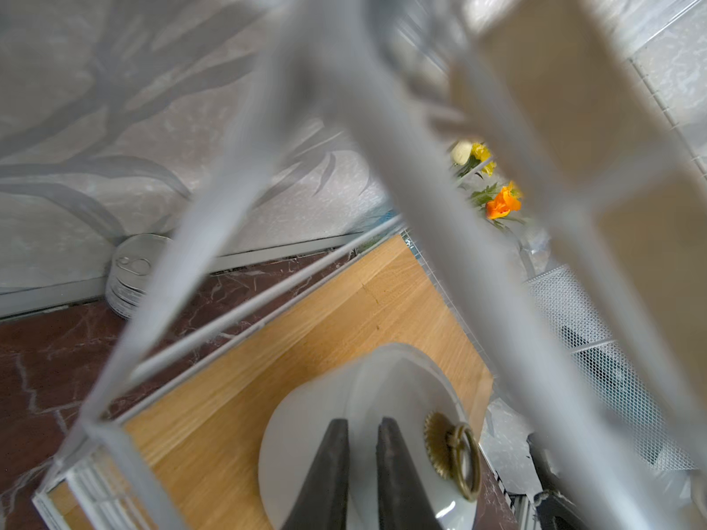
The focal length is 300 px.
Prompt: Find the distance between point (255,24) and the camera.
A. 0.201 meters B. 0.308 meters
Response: A.

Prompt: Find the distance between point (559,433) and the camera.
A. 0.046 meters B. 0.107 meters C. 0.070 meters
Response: C.

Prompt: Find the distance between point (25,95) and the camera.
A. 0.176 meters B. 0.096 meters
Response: A.

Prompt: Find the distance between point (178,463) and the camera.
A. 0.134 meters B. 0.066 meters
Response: A.

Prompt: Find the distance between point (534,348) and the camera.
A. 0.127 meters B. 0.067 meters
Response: B.

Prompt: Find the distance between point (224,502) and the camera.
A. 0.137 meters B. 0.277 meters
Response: A.

